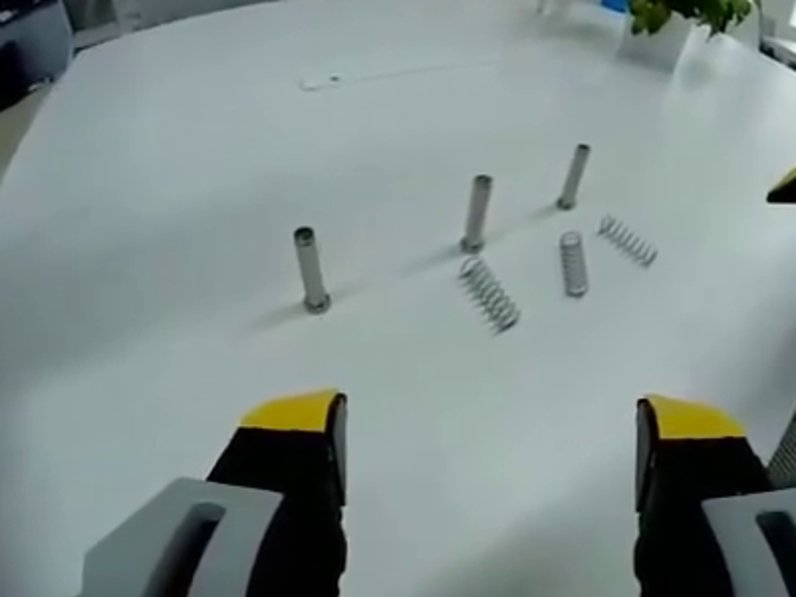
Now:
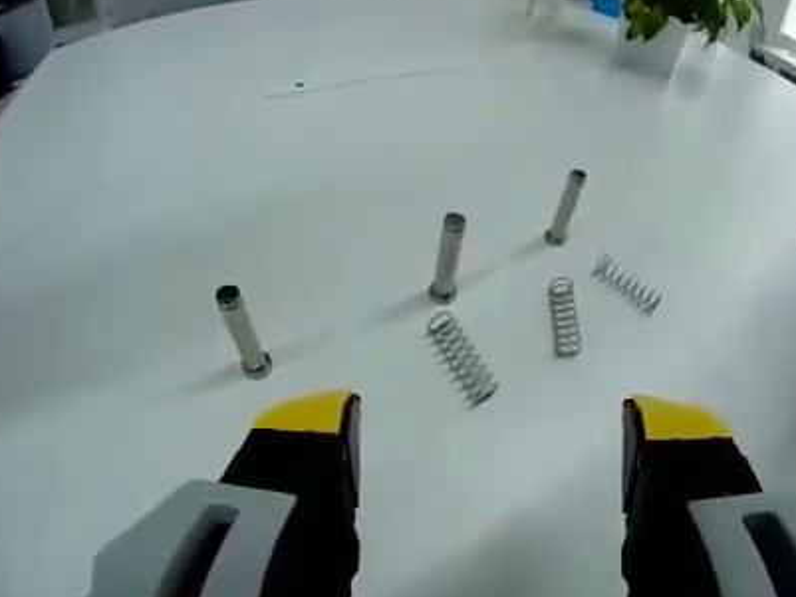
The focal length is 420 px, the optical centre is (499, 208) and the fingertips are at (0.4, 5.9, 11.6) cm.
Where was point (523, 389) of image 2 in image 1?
[540, 321]
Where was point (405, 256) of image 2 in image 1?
[434, 218]
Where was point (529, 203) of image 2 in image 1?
[542, 176]
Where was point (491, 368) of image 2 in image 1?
[514, 301]
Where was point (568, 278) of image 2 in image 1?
[577, 233]
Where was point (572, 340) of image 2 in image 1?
[581, 282]
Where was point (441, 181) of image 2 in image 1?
[463, 156]
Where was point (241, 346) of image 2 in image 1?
[307, 282]
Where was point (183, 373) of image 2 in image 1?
[247, 315]
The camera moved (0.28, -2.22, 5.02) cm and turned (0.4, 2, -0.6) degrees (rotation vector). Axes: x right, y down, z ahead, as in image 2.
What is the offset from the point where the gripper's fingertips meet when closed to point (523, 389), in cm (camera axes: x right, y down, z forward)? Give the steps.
Match in image 1: (540, 321)
Lens distortion: too large to triangulate
Depth ≈ 20.6 cm
Right of the camera ≈ 1.2 cm
Down from the camera ≈ 9.5 cm
From the fingertips = (right, down, depth) - fingertips = (1.2, 9.5, 20.6) - (0.4, 5.9, 11.6) = (0.8, 3.6, 9.0) cm
Would closing now pinch that exact spot? no
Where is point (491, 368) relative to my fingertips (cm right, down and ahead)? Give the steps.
Match in image 1: (514, 301)
Lens distortion: too large to triangulate
Depth ≈ 21.2 cm
Right of the camera ≈ -0.4 cm
Down from the camera ≈ 8.5 cm
From the fingertips = (right, down, depth) - fingertips = (-0.4, 8.5, 21.2) - (0.4, 5.9, 11.6) = (-0.8, 2.6, 9.6) cm
Would closing now pinch that exact spot? no
